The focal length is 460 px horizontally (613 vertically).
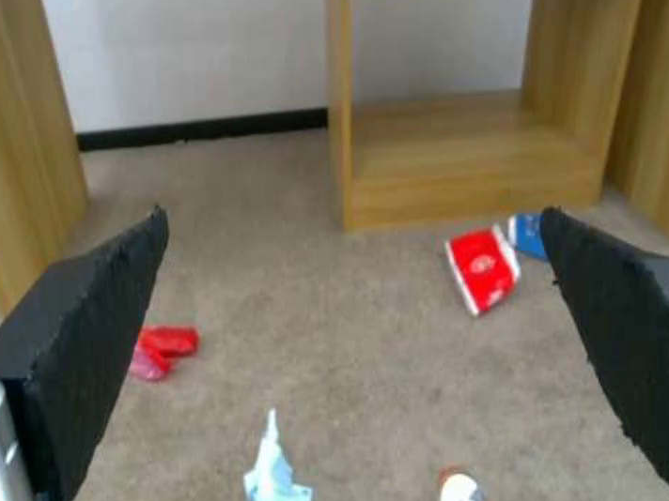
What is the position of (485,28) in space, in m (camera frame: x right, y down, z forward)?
(0.445, -0.494, 1.328)

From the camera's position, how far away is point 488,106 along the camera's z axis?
1.23 metres

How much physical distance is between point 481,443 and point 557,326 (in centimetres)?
25.2

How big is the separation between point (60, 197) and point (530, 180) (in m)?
1.04

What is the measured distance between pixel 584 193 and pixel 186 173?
0.98 metres

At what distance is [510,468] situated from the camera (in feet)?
1.97

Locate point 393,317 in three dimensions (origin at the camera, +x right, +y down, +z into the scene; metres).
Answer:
(0.102, 0.087, 0.801)

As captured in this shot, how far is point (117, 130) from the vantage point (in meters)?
1.32

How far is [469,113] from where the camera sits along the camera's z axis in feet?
3.96

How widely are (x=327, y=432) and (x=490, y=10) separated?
108.5cm

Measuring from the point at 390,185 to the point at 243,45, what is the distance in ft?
1.97

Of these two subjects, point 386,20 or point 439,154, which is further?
point 386,20

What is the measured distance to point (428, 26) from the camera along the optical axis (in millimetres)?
1310

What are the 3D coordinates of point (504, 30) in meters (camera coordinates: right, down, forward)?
(0.504, -0.492, 1.336)

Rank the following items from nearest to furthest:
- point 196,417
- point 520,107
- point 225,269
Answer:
point 196,417, point 225,269, point 520,107

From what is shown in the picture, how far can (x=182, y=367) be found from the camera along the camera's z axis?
73.5 centimetres

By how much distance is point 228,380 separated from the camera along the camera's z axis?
715mm

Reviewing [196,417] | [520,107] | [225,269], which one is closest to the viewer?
[196,417]

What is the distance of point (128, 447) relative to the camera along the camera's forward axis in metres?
0.64

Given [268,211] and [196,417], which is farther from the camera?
[268,211]

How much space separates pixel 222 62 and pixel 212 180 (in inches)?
11.69

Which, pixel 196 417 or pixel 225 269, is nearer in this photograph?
pixel 196 417

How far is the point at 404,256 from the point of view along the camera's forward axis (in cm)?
92.0
